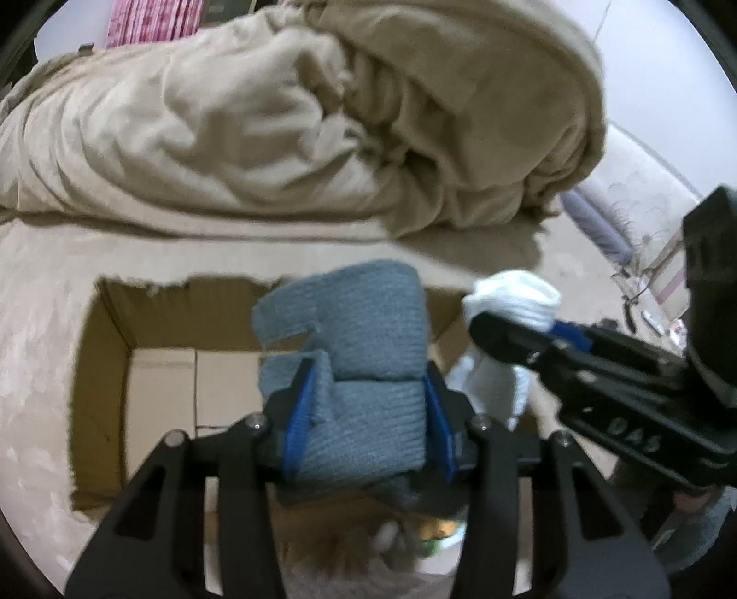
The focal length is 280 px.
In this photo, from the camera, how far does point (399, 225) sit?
0.334m

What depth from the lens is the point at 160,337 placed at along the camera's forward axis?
0.147 metres

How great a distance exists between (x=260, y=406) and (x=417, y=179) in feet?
0.993

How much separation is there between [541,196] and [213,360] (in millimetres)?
623

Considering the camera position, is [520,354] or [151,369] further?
[151,369]

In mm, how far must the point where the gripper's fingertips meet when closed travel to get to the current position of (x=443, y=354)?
120

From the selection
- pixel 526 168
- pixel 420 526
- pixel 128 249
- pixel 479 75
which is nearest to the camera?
pixel 420 526

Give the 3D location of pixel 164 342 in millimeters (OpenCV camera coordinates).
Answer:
(-133, 29, 150)

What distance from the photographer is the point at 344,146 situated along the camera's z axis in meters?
0.252

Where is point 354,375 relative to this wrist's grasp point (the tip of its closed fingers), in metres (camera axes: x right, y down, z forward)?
(-0.004, -0.006, -0.027)

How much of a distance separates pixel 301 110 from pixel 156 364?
9.36 inches

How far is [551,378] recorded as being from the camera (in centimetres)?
8.7

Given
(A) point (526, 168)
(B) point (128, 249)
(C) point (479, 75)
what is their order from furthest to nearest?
(A) point (526, 168)
(B) point (128, 249)
(C) point (479, 75)

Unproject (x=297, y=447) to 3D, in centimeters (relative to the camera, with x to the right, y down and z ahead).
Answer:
(-2.1, 4.5, 7.5)

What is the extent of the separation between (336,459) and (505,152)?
1.020ft

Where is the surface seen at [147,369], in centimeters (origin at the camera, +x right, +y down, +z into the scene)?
(-14.5, 4.7, 14.1)

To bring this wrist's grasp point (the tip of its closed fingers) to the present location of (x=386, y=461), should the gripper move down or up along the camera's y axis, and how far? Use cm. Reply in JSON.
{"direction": "down", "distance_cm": 2.0}

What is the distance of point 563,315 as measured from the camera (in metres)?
0.367

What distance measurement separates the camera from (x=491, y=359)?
0.135m

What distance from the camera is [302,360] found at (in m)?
0.109

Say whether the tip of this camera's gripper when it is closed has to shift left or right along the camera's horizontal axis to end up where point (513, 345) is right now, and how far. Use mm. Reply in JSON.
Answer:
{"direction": "right", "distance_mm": 64}

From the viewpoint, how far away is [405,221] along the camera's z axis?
13.15 inches

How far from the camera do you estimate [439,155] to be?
0.282m

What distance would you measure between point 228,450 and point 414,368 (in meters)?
0.070

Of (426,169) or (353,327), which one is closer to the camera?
(353,327)

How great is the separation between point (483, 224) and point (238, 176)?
377 mm

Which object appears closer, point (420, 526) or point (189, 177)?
point (420, 526)
